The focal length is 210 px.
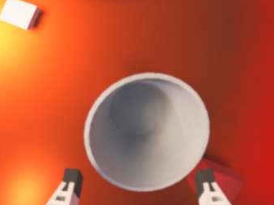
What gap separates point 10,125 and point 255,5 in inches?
12.70

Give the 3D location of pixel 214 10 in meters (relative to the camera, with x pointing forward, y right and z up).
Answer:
(0.202, 0.085, 0.103)

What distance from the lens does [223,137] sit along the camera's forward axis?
237 millimetres

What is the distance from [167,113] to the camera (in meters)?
0.204

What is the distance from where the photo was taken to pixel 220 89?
22.3cm

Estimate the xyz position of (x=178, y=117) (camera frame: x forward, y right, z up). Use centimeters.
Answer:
(18.1, 3.7, -1.3)

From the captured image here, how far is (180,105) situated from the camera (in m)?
0.171

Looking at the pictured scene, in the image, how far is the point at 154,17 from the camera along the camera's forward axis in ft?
0.646

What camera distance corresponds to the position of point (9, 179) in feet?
0.705

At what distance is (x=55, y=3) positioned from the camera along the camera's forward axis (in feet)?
0.595

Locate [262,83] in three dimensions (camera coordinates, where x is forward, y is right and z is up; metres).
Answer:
(0.228, 0.159, 0.026)

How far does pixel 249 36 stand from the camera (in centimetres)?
21.3

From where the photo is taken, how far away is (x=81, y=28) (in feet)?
0.626

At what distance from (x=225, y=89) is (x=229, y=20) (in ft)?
0.263
